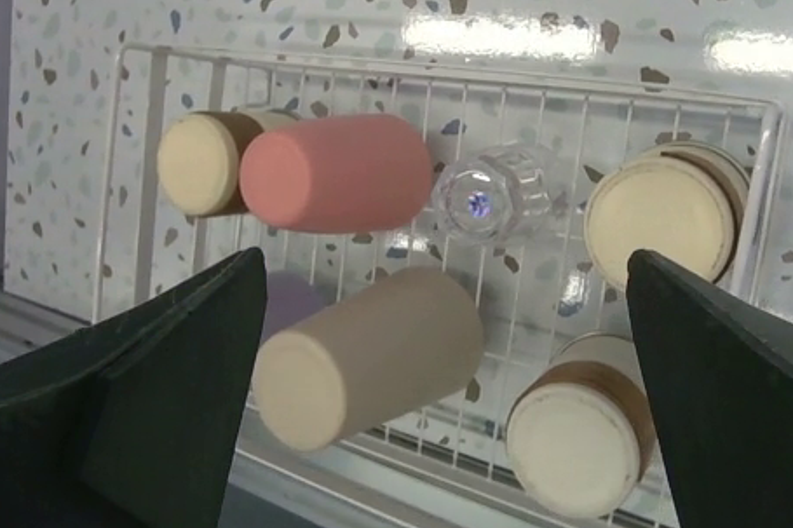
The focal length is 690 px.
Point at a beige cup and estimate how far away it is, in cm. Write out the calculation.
Position in the image: (396, 347)
Edge pixels: (340, 304), (395, 415)
Apparent size = sqrt((395 - 340)^2 + (415 - 304)^2) = 124 px
Actual size: about 6.6 cm
Distance from the camera = focal length * actual size / apparent size = 690 * 6.6 / 124 = 36.7 cm
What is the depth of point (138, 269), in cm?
48.9
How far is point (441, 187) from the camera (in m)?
0.36
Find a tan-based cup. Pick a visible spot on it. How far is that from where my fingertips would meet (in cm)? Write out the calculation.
Where the fingertips would meet: at (444, 267), depth: about 14.9 cm
Tan-based cup: at (579, 426), depth: about 31.8 cm
Ahead = object depth - fingertip depth = 31.8 - 14.9 = 16.9 cm
Right of the fingertips: about 6.1 cm
Down from the fingertips: about 9.4 cm
Distance = sqrt(ahead^2 + right^2 + down^2) = sqrt(16.9^2 + 6.1^2 + 9.4^2) = 20.3 cm
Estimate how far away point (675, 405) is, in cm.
11.5
